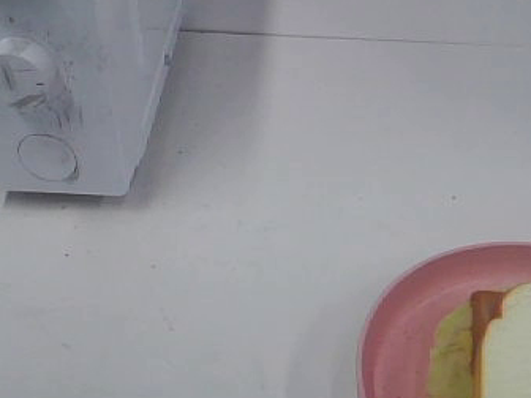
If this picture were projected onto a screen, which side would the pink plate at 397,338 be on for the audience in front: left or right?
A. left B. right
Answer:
B
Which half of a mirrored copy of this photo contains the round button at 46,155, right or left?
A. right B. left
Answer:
A
